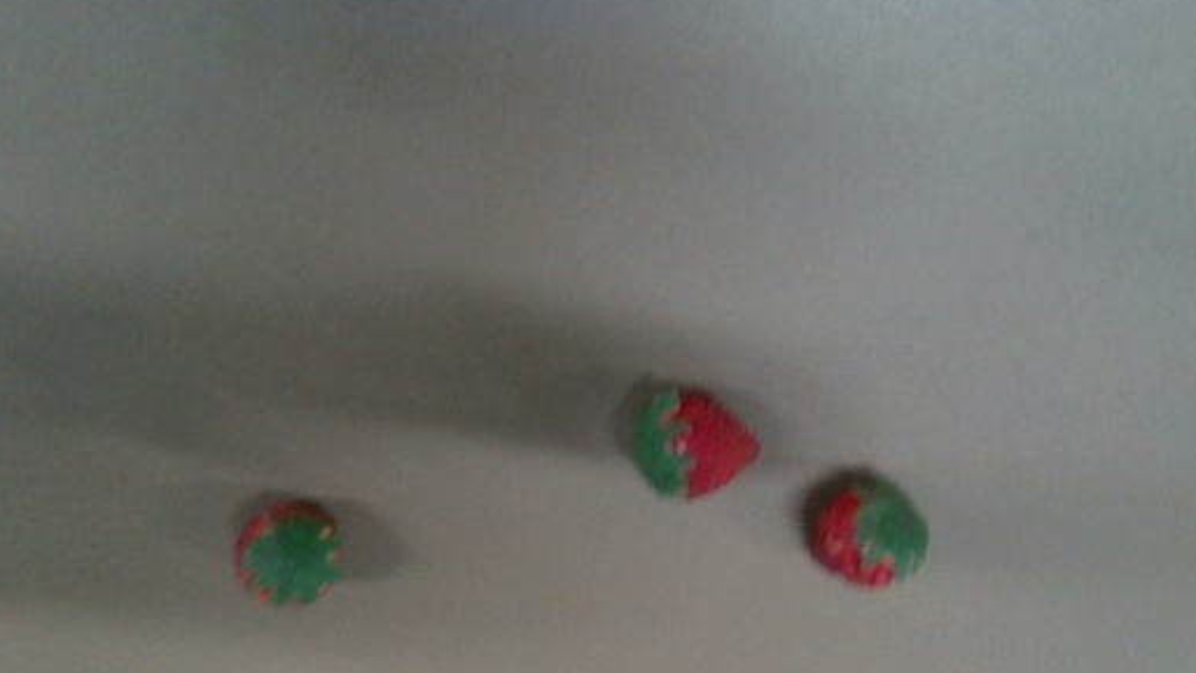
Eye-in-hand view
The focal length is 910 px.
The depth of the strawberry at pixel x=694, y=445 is ten inches.
